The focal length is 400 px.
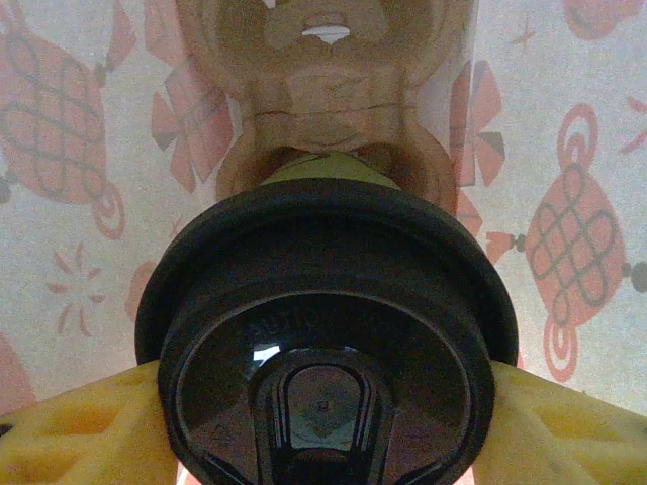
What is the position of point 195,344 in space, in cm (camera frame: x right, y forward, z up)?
(-2.2, 6.9, -1.8)

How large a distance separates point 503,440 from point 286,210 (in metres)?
0.06

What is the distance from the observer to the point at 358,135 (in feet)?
0.51

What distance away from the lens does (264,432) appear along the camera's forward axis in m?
0.08

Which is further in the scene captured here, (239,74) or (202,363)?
(239,74)

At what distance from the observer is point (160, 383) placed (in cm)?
7.8

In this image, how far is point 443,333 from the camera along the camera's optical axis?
0.07m

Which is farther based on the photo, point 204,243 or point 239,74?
point 239,74

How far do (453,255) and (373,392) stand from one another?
31mm

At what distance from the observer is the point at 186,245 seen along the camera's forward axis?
0.08m

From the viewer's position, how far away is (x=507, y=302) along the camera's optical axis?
0.275ft

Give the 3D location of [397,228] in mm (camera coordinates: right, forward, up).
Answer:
(15, 77, 3)

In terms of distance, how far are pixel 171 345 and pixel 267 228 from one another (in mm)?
27

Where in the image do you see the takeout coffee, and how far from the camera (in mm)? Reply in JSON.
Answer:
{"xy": [324, 304], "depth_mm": 69}

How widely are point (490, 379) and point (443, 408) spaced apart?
10 millimetres

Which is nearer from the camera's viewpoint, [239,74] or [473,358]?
[473,358]

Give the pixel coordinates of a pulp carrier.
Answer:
[324,91]

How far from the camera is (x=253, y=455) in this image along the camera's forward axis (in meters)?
0.08

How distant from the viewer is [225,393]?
74 mm
